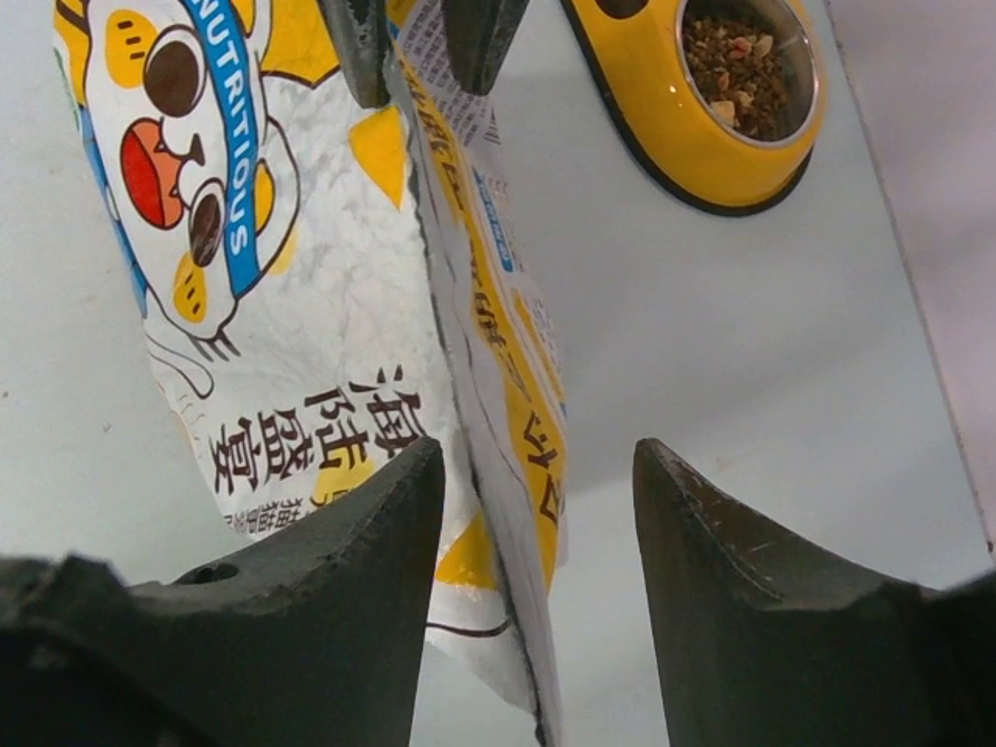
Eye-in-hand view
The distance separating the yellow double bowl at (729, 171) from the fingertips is 413mm.
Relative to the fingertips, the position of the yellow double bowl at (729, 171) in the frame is higher.
